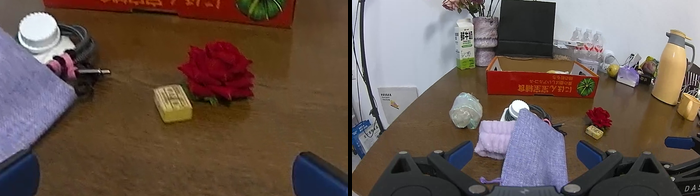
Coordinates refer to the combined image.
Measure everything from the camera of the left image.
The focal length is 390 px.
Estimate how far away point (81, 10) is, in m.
0.496
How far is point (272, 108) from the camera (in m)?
0.292
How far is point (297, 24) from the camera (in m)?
0.437
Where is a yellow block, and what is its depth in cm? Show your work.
Position in the image: (173, 103)
Opposite edges: (155, 107), (189, 100)
Span in pixels = sqrt((189 - 155)**2 + (107 - 100)**2) = 35 px
Actual span ~ 2.5 cm
Depth = focal length * actual span / span in pixels = 390 * 2.5 / 35 = 27.9 cm
